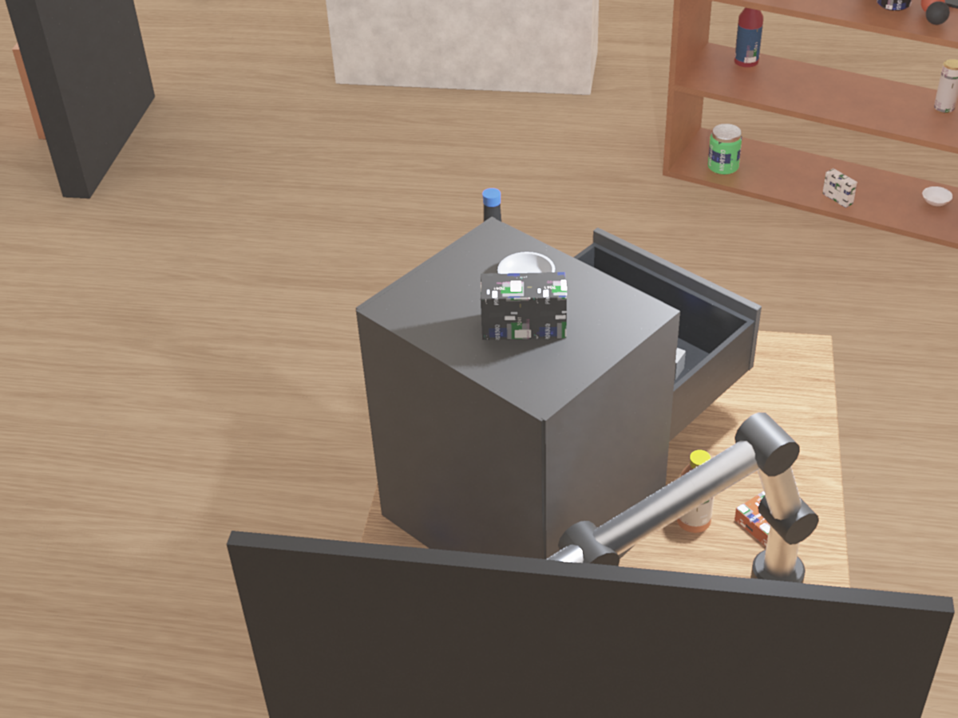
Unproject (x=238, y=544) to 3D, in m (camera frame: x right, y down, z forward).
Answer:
(-0.261, 0.201, 1.442)

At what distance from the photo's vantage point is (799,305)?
134.32 inches

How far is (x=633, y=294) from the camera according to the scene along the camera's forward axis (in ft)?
6.010

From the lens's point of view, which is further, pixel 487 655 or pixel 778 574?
pixel 778 574

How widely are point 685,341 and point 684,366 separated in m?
0.062

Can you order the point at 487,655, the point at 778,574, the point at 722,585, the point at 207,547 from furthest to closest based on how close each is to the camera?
the point at 207,547 → the point at 778,574 → the point at 487,655 → the point at 722,585

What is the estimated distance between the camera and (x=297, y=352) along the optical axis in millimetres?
3345

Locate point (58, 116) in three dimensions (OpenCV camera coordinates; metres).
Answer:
(-1.172, -0.678, 3.708)

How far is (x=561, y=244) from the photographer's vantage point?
364.3 cm

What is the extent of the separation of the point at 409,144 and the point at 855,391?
5.237 feet

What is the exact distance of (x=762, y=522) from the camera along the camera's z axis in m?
2.030

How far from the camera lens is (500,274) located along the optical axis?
1.763m

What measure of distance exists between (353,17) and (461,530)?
2613 mm

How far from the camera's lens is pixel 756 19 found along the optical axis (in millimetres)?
3636

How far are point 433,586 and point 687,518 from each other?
70.7cm

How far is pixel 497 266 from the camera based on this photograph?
1892 millimetres

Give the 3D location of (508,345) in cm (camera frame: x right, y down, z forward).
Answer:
(4.0, -1.9, 176.2)

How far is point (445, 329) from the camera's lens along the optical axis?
1.792 metres

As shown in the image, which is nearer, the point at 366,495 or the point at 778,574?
the point at 778,574

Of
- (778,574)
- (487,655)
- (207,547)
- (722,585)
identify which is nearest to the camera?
(722,585)

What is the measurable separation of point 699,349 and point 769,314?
129.6 cm

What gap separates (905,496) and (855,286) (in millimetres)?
738

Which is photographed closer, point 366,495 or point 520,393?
point 520,393
